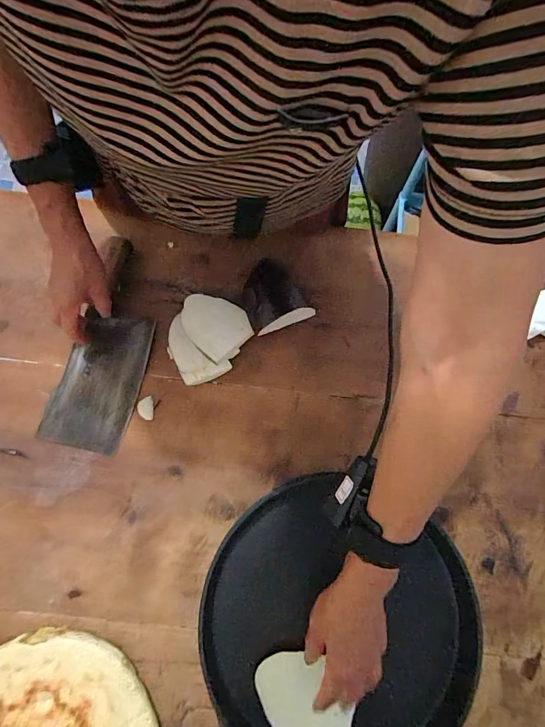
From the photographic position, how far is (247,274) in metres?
0.591

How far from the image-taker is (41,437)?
0.523m

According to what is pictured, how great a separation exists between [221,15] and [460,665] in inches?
22.69

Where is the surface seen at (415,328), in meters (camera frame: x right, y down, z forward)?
(0.095, -0.023, 0.262)

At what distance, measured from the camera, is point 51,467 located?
51.6cm

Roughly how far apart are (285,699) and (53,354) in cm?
50.5

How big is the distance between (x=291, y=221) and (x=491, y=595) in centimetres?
56.8

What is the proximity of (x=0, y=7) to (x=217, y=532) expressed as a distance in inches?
19.77

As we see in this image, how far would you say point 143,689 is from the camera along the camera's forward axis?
436mm

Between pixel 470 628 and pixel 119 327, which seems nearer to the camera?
pixel 470 628

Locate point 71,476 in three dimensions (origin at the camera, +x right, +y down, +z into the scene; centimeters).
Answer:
(-26.1, 14.6, 51.3)

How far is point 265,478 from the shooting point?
0.521m

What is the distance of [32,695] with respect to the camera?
0.424 metres

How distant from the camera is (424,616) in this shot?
439mm

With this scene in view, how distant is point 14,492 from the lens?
50.7 cm

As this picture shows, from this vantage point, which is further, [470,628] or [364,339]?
[364,339]

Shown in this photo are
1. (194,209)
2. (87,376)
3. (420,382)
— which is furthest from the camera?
(87,376)

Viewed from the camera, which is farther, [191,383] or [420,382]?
[191,383]

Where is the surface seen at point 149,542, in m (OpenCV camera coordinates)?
(-0.154, 0.224, 0.494)

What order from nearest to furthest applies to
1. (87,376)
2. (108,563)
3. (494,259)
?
(494,259)
(108,563)
(87,376)

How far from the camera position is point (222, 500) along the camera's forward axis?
0.512 meters

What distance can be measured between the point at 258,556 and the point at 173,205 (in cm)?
39.9

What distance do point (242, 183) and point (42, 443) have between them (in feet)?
1.410
